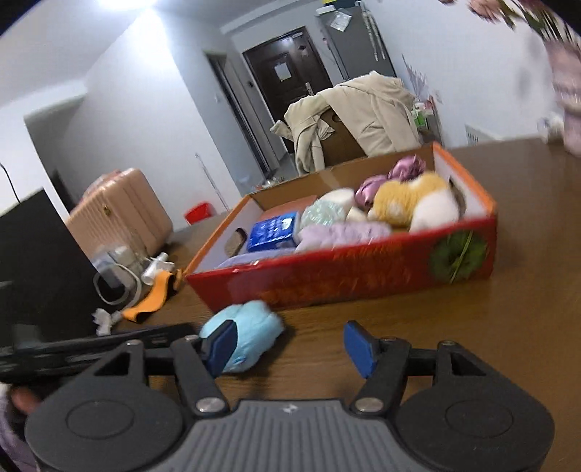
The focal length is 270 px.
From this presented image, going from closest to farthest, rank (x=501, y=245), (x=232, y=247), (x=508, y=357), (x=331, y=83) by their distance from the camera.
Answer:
(x=508, y=357)
(x=501, y=245)
(x=232, y=247)
(x=331, y=83)

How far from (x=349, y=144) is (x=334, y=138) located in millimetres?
64

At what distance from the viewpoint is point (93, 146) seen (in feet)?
8.680

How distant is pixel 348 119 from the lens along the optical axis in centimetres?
93.3

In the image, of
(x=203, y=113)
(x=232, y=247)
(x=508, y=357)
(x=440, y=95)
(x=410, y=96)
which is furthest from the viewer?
(x=203, y=113)

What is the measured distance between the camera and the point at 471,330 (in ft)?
0.595

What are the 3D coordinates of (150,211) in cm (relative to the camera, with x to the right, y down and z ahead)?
(-36.1, -12.8, 61.0)

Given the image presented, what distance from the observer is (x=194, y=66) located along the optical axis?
2.342 m

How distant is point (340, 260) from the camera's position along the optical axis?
9.10 inches

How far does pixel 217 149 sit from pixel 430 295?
110.74 inches

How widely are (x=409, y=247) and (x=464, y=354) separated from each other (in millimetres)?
146

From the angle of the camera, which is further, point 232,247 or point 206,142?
point 206,142

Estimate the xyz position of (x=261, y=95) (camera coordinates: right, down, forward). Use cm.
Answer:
(-53.4, -290.2, 403.9)

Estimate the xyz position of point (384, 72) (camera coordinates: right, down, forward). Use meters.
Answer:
(0.957, -1.973, 2.187)

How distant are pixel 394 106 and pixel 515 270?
888mm

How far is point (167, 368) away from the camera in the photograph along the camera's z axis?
8.3 cm

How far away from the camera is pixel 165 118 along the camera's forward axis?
2.384 metres

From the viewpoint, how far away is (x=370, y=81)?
83.6 centimetres

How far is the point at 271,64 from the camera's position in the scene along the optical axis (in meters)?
3.657

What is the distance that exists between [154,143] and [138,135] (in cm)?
26.5

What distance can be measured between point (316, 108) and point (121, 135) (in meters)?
2.858

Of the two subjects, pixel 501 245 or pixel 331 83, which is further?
pixel 331 83

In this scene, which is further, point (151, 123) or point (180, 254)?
point (151, 123)
